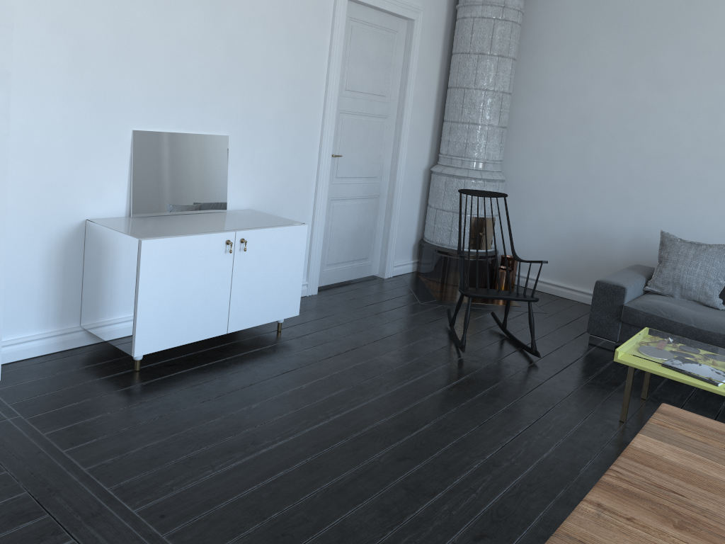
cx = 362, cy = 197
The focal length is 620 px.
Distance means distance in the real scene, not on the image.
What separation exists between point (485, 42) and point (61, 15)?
362 cm

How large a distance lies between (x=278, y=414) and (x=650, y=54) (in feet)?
14.1

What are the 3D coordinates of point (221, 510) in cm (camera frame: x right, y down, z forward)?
(-51, 113, 225)

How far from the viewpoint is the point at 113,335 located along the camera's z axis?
3298mm

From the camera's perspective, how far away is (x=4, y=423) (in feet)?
8.71

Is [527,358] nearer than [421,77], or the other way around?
[527,358]

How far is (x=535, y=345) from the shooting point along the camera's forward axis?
13.5 ft

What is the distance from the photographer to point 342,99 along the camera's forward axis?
503cm

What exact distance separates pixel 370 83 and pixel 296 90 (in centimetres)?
94

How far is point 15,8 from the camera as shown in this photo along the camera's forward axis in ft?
9.83

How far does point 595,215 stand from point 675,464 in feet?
14.3

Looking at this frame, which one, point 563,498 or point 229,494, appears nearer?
point 229,494

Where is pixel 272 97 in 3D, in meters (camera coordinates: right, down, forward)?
(-0.63, -0.70, 4.37)

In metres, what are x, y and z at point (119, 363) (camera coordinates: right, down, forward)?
(-1.32, 0.90, 3.38)

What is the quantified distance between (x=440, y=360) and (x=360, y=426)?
1.08 m

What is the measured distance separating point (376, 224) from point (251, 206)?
159 centimetres

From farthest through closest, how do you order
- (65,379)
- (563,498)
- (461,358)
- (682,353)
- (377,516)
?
(682,353) > (461,358) > (65,379) > (563,498) > (377,516)

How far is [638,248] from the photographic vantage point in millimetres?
5412

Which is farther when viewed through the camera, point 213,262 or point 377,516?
point 213,262

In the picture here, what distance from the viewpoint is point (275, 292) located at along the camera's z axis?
3.91m

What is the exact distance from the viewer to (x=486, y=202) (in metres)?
5.76

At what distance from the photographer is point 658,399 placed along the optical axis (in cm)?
369

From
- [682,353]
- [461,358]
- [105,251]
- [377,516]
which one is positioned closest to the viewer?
[377,516]
